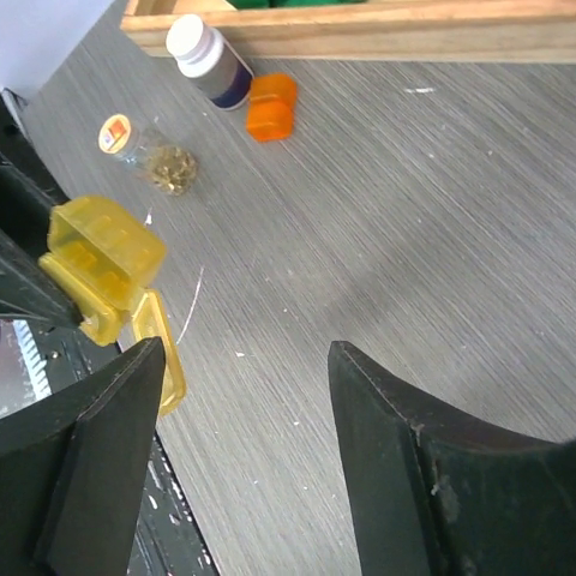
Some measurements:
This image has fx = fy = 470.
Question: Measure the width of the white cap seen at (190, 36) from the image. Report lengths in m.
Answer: 0.039 m.

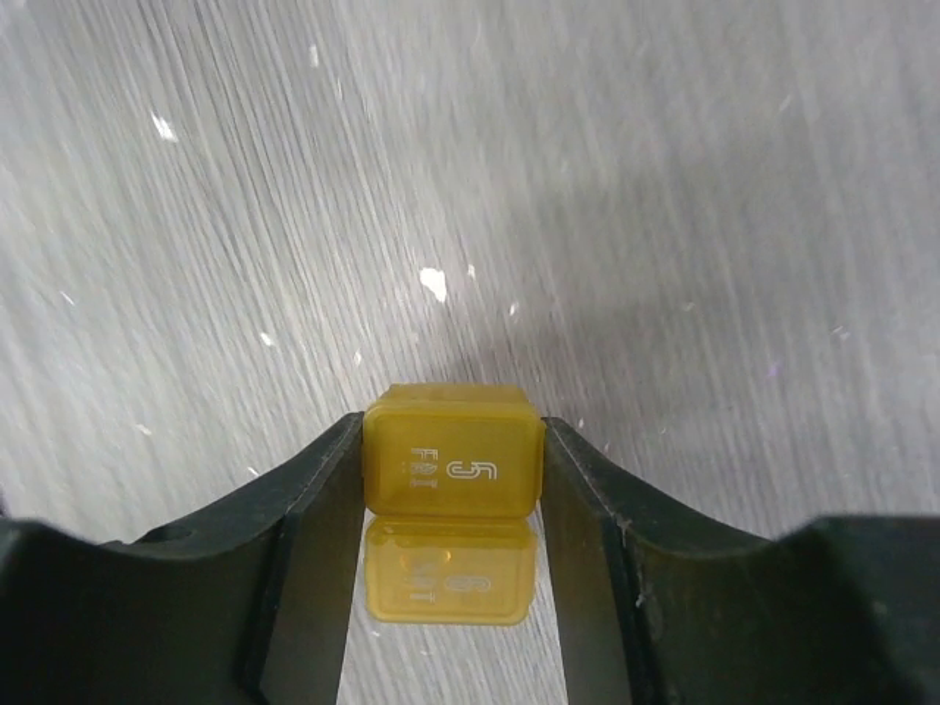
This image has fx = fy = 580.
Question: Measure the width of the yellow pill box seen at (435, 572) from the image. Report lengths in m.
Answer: 0.025 m.

